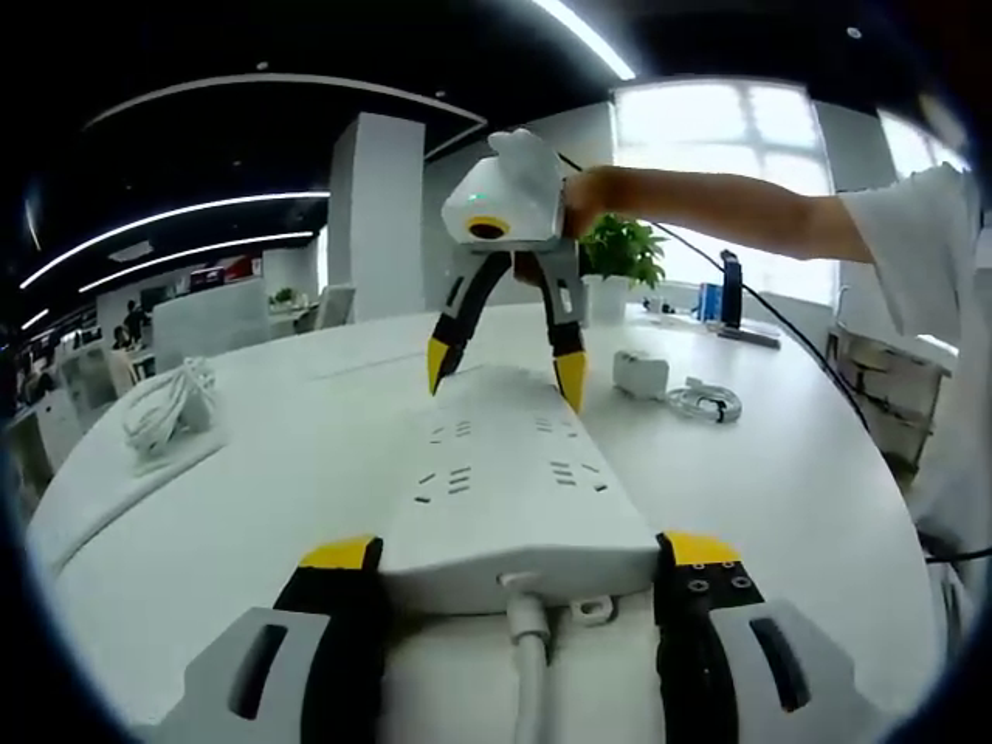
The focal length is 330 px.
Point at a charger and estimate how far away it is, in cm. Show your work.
Location: (637, 374)
Edge pixels: (637, 399), (643, 354)
Size in pixels = √((643 − 637)² + (399 − 354)²) = 45 px
True size ≈ 3.9 cm
Distance = focal length × true size ÷ size in pixels = 330 × 3.9 ÷ 45 = 28.6 cm
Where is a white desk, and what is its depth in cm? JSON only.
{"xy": [248, 512], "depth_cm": 12.7}
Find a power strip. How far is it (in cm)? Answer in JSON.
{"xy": [516, 493], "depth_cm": 10.6}
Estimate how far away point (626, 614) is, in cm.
8.8
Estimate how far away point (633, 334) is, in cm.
65.2
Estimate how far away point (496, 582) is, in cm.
8.2
